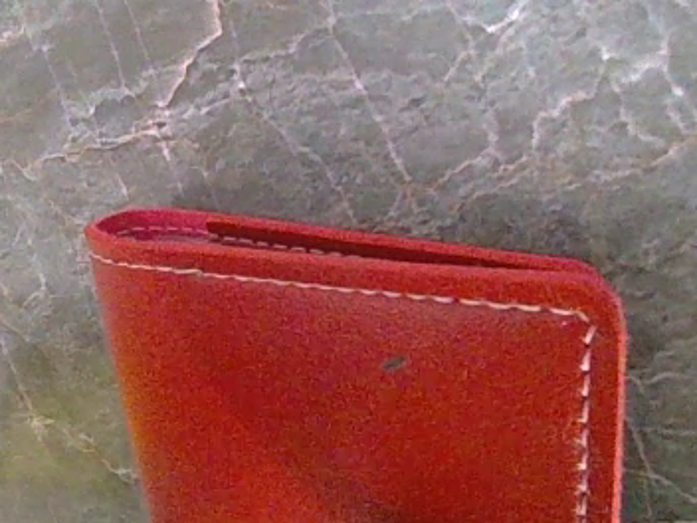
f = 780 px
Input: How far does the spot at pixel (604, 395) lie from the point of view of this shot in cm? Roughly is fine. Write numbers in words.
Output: Eight centimetres
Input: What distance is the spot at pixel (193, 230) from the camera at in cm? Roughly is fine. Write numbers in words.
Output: Eleven centimetres
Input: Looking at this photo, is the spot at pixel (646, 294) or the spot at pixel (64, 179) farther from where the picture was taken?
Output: The spot at pixel (64, 179)
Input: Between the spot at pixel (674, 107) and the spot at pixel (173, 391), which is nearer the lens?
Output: The spot at pixel (674, 107)
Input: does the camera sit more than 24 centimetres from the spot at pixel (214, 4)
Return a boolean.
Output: False
